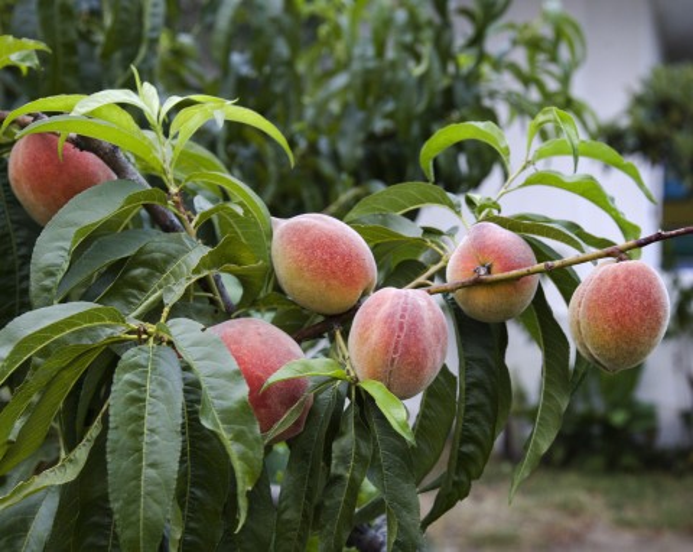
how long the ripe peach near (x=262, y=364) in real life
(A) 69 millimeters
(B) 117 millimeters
(A) 69 millimeters
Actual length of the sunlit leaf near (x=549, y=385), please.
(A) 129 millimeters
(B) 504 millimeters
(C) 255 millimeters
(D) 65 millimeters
(A) 129 millimeters
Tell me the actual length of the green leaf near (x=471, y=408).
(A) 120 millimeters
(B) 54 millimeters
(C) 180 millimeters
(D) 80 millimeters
(A) 120 millimeters
